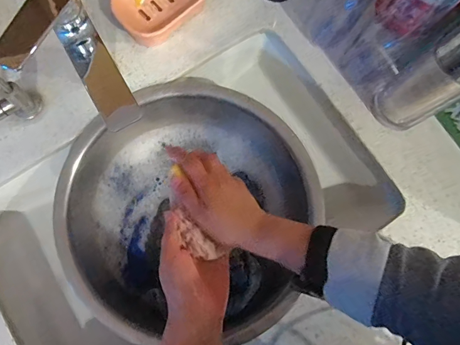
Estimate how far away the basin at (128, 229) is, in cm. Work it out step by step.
Endpoints: (53, 211), (324, 211)
Physical size ≈ 39.6 cm
Size in pixels = 324 − 53 = 271 px
Focal length ≈ 370 px
Distance from the camera = focal length × physical size ÷ size in pixels = 370 × 39.6 ÷ 271 = 54.1 cm
